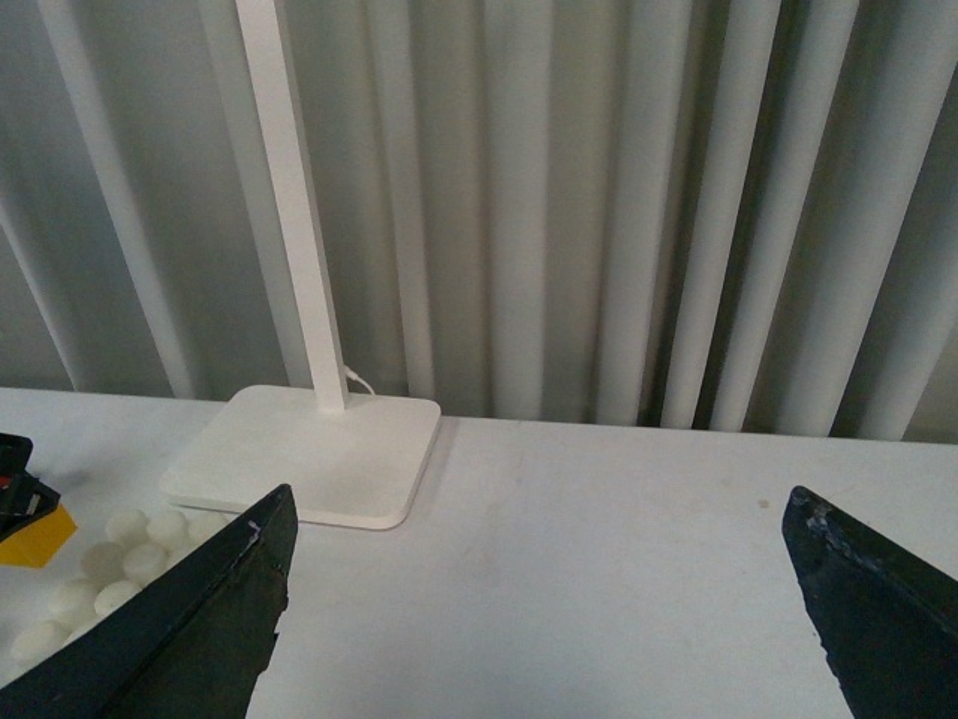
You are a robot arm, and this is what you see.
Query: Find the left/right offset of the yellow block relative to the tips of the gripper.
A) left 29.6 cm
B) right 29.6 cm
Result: A) left 29.6 cm
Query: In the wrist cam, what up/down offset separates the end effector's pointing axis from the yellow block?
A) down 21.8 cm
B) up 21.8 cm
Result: A) down 21.8 cm
